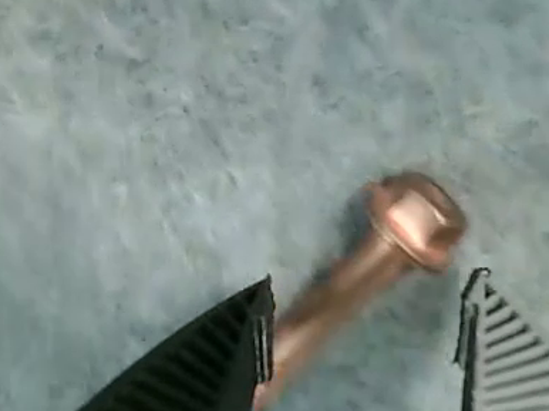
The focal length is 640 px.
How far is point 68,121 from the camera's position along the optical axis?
12.1cm

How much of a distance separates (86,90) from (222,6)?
1.15 inches

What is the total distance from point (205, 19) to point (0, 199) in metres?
0.053

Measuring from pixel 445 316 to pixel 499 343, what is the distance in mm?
34

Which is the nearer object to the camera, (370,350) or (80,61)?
(80,61)

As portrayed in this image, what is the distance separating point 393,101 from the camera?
117 millimetres

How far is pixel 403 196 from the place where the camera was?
11.1cm

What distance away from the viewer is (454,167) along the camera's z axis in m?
0.121

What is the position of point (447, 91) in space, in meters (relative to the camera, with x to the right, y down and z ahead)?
(0.032, -0.021, 0.116)

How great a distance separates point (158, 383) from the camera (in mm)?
97

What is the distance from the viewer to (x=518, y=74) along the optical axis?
11.4cm

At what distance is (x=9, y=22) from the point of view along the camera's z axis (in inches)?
4.50

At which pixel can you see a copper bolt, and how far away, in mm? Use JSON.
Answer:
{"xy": [369, 265], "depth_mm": 121}

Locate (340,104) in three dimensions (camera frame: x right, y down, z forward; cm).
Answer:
(1.2, -1.9, 11.7)

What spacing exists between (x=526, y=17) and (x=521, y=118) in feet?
0.060

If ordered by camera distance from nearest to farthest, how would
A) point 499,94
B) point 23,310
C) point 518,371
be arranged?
point 518,371, point 499,94, point 23,310

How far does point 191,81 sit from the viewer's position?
11.7cm

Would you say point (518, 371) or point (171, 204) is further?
point (171, 204)
